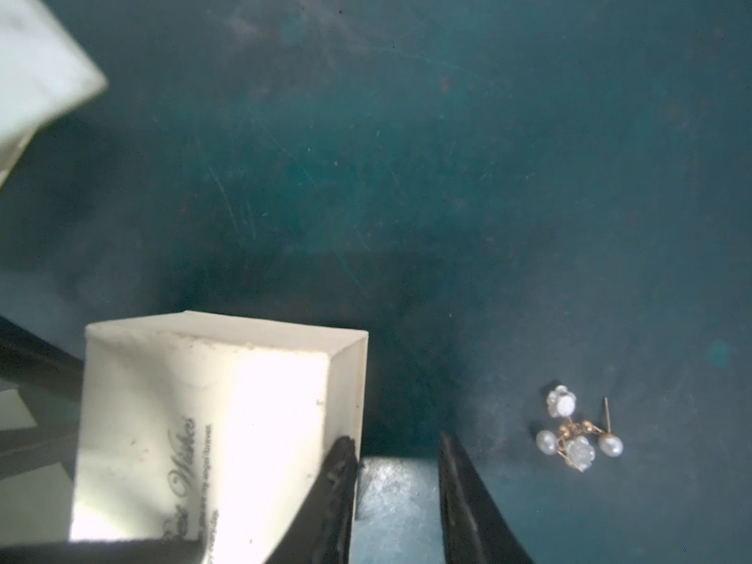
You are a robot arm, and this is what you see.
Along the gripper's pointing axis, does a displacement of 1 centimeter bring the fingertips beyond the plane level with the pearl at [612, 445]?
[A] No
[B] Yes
A
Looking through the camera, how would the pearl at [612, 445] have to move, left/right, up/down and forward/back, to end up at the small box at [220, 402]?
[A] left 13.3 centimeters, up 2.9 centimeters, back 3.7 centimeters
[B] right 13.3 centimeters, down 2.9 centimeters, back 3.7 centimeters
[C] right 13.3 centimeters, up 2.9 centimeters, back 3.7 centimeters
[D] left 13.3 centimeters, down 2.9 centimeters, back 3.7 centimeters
A
